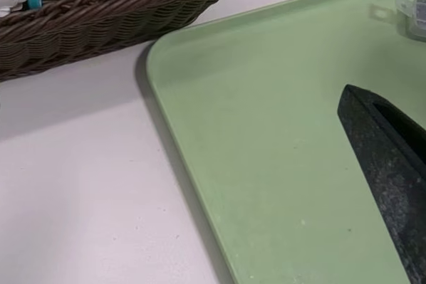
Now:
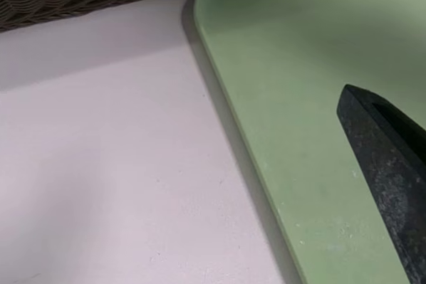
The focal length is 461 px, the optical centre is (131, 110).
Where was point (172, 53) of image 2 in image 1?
[125, 108]
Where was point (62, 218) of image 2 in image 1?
[22, 281]
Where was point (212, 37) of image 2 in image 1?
[164, 91]
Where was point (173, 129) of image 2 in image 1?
[130, 185]
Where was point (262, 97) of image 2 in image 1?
[214, 149]
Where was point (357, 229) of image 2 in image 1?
[308, 277]
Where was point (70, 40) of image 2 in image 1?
[27, 99]
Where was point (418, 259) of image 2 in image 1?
on the gripper
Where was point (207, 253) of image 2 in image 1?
out of view
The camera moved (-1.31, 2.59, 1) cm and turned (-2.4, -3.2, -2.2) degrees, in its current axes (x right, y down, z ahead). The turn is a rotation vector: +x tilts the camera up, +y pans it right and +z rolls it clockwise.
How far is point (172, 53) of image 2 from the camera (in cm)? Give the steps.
Match in image 1: (125, 108)
Lens distortion: small
Without the rotation = (125, 108) rotated by (2.4, 3.2, 2.2) degrees = (151, 89)
Disparity in y = 89 - 53 = 36 px
Pixels from centre = 89 - 110 = -21 px
Depth = (focal length * move down - pixels from centre * move ahead) / disparity = (461 * 2.59 - (-21) * 1) / 36 = (1193.99 - (-21)) / 36 = 1214.99 / 36 = 33.7 cm
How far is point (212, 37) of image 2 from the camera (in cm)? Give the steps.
Match in image 1: (164, 91)
Lens distortion: small
Without the rotation = (164, 91) rotated by (2.4, 3.2, 2.2) degrees = (191, 73)
Disparity in y = 73 - 37 = 36 px
Pixels from centre = 73 - 110 = -37 px
Depth = (focal length * move down - pixels from centre * move ahead) / disparity = (461 * 2.59 - (-37) * 1) / 36 = (1193.99 - (-37)) / 36 = 1230.99 / 36 = 34.2 cm
